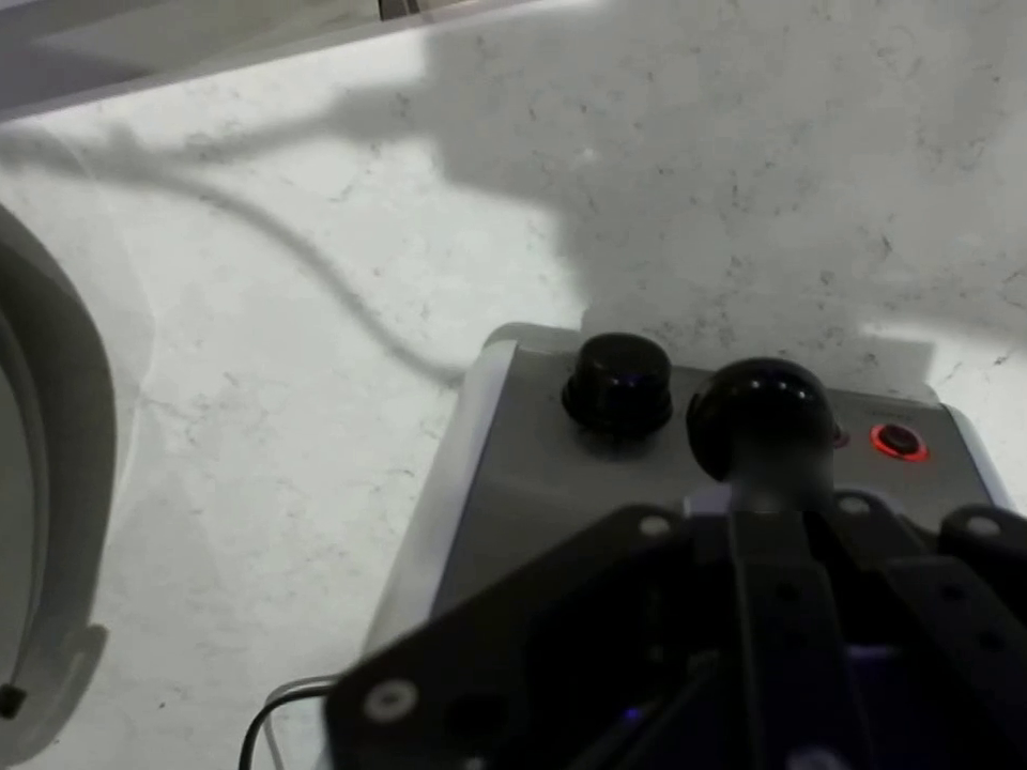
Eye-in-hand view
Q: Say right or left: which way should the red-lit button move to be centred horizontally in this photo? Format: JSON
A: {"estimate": "left"}
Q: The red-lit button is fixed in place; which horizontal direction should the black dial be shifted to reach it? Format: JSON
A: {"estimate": "right"}
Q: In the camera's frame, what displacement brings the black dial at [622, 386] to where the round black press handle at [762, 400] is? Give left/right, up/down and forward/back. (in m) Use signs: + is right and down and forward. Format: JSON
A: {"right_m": 0.030, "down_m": 0.003, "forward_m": -0.029}
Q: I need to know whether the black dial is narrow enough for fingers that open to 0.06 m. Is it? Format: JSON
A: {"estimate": true}
